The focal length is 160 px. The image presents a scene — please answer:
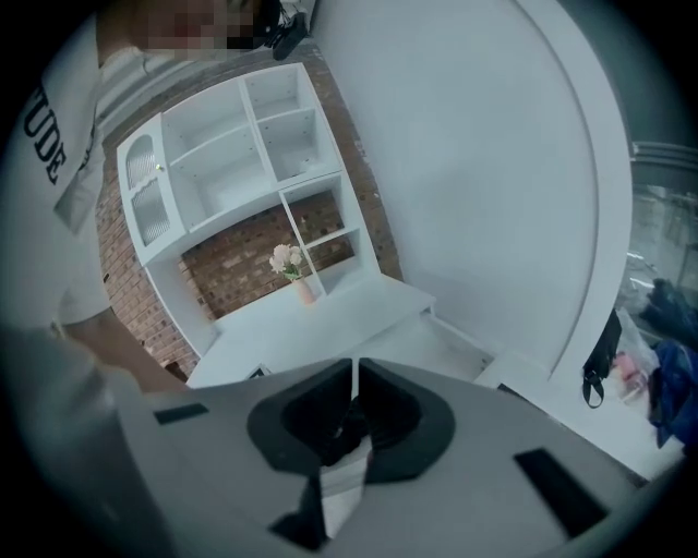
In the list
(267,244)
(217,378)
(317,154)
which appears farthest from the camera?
(267,244)

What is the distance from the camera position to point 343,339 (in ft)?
1.59

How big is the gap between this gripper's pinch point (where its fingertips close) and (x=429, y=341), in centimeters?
47.1

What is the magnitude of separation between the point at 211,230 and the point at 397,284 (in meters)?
0.86

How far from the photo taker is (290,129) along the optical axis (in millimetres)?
587

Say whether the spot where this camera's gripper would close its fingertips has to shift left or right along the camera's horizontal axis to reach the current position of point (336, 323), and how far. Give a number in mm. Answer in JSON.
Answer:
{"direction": "left", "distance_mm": 53}

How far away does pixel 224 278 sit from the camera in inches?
31.86

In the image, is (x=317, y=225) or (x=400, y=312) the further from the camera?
(x=317, y=225)

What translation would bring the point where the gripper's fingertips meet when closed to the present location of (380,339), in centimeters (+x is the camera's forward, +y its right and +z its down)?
(36.6, 8.6, 13.0)

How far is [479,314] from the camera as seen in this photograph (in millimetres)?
703

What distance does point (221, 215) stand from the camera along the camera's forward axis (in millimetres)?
503

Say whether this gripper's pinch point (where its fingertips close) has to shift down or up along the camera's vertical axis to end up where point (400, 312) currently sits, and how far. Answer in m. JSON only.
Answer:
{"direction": "down", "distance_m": 0.053}

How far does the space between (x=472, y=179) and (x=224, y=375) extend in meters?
1.16

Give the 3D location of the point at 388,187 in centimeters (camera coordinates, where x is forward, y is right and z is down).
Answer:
(91.8, 21.3, -54.8)

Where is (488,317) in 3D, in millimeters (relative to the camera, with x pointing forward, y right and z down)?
(658, 650, 191)

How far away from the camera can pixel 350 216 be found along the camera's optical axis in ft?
2.49

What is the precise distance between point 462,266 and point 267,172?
934 mm

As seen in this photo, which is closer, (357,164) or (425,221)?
(425,221)

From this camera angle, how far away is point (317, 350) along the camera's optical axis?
1.552ft

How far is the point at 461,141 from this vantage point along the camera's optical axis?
422 millimetres

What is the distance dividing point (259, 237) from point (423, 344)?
3.076 feet

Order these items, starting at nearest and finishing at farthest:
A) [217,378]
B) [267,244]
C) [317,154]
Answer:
1. [217,378]
2. [317,154]
3. [267,244]

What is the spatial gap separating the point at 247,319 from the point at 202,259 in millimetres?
439

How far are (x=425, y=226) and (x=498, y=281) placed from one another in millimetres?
444

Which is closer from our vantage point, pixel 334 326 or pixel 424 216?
pixel 334 326

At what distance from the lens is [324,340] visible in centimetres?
50.6

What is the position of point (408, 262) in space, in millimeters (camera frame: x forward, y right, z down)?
(1098, 376, -111)
